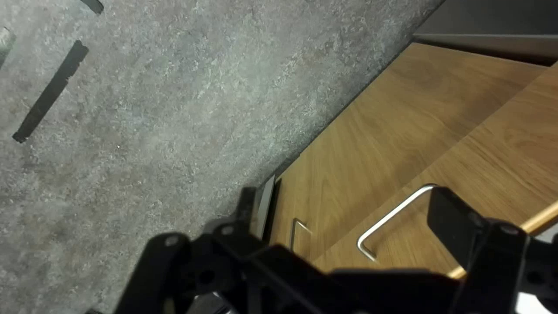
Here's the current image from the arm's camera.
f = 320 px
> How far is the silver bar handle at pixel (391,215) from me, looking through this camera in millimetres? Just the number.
351
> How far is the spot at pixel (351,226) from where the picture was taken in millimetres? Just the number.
487
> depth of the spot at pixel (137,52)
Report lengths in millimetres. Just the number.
1048
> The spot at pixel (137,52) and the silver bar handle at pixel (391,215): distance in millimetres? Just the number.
1000
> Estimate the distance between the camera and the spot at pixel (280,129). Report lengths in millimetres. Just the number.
1139
